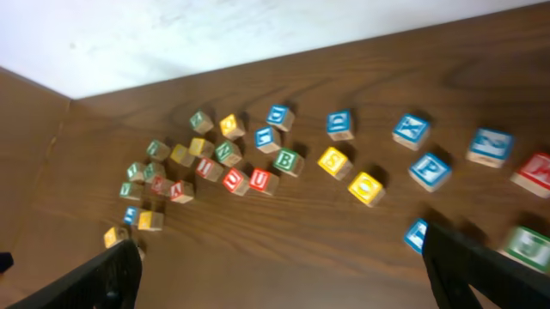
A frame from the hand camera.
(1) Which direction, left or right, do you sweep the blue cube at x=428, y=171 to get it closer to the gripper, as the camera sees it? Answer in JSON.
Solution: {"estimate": "left"}
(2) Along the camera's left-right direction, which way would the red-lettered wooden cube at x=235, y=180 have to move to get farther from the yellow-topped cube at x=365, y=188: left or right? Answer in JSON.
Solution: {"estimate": "left"}
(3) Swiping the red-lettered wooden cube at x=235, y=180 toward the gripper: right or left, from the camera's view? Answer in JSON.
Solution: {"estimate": "right"}
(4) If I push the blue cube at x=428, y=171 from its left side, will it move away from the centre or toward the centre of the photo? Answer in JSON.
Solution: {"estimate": "away from the centre"}
